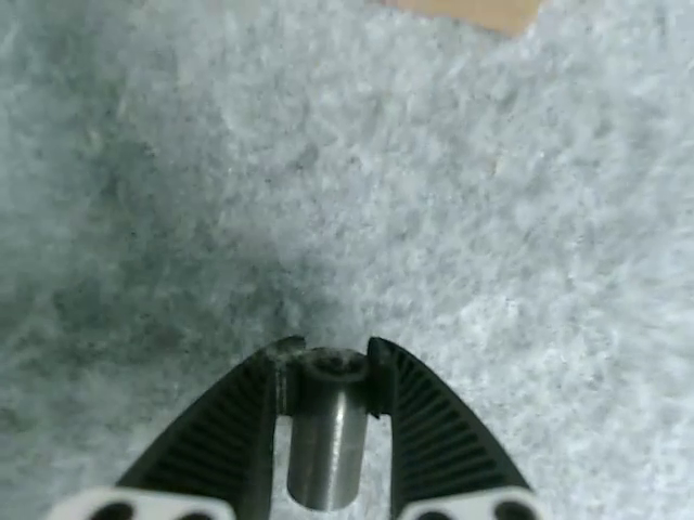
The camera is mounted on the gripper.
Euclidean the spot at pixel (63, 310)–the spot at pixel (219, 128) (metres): 0.07
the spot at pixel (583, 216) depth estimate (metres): 0.14
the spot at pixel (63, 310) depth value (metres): 0.14
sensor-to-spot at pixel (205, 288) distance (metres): 0.14
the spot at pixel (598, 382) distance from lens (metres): 0.14
